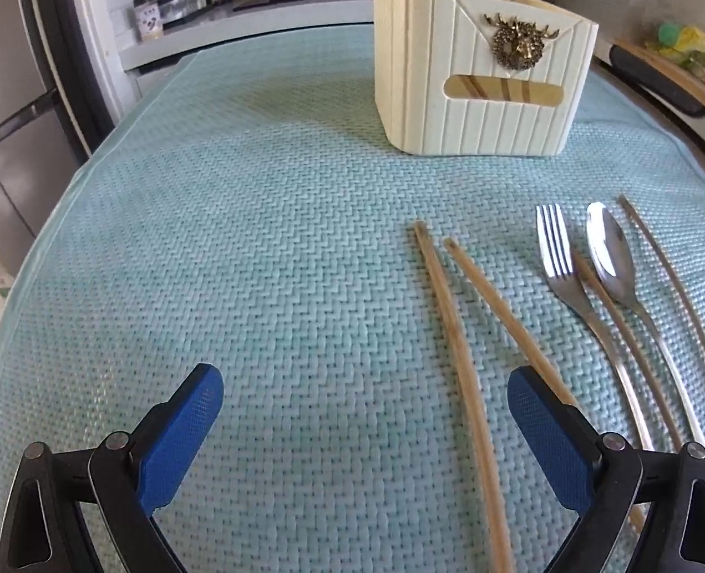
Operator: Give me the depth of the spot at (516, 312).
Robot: approx. 16.0 centimeters
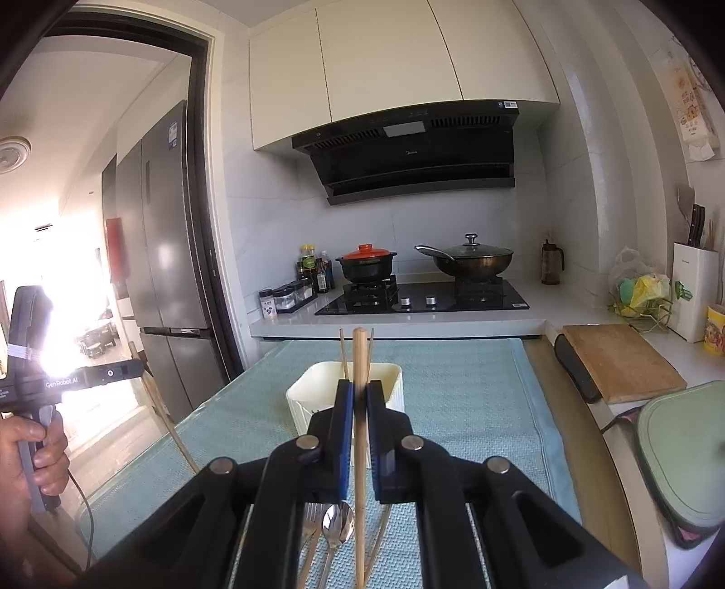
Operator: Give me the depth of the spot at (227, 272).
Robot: approx. 92.3 centimeters
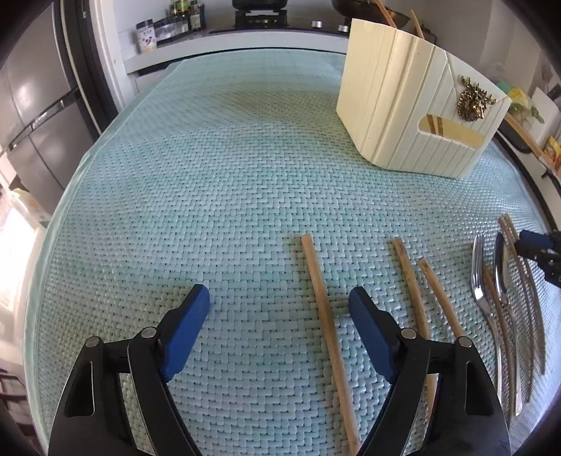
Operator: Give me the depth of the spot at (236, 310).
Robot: approx. 11.5 centimeters
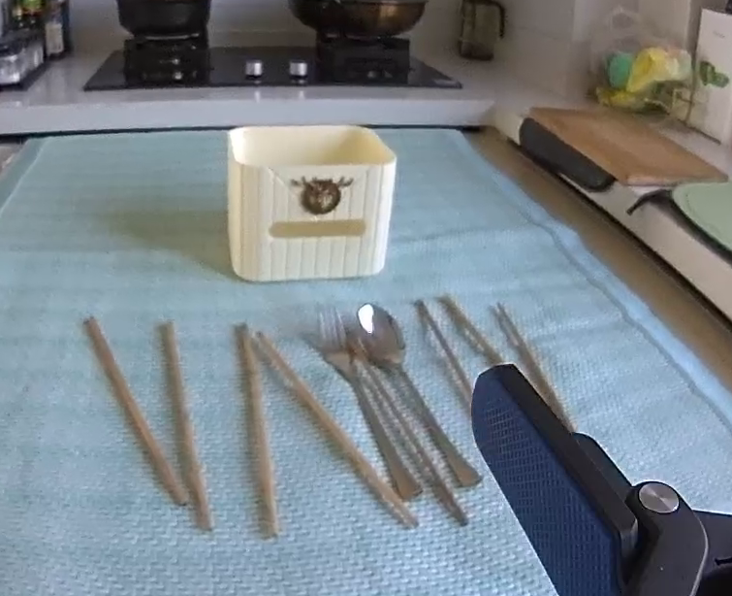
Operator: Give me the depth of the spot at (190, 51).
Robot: approx. 113.6 centimeters
